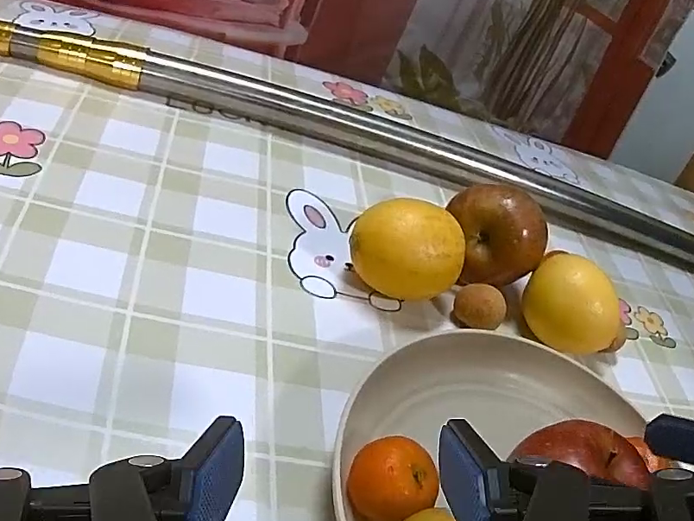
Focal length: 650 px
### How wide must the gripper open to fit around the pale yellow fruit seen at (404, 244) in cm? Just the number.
6.1

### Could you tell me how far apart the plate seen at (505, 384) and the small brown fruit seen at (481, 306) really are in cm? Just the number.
4.9

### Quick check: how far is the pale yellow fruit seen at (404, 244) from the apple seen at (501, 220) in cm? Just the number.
7.2

